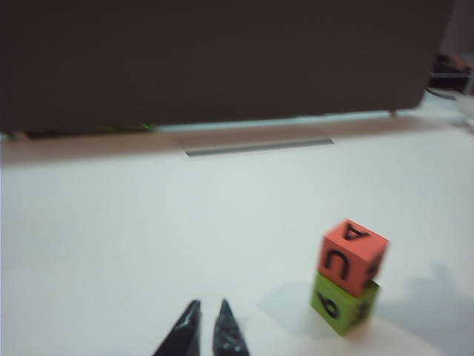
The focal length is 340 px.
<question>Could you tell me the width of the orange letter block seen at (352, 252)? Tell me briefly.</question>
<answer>About 6.3 cm across.</answer>
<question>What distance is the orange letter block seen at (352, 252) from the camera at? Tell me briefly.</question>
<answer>Looks like 33.8 cm.</answer>
